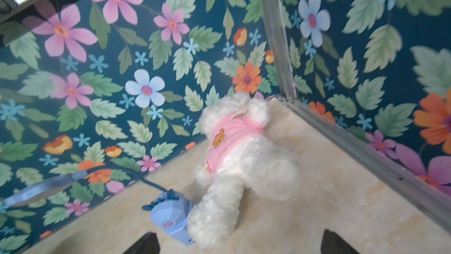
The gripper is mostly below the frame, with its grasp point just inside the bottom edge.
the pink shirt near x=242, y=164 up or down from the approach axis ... down
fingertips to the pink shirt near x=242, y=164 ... 7 in
